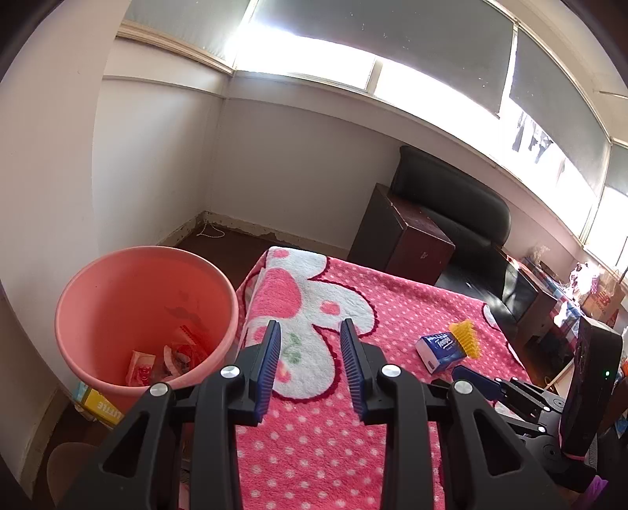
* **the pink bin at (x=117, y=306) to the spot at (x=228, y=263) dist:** 944 mm
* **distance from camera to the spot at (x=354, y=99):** 1009 mm
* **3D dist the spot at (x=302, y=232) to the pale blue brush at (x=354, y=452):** no pale blue brush in this image
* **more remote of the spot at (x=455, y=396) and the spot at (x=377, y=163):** the spot at (x=377, y=163)
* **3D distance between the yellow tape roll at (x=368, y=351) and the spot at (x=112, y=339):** yellow tape roll not visible
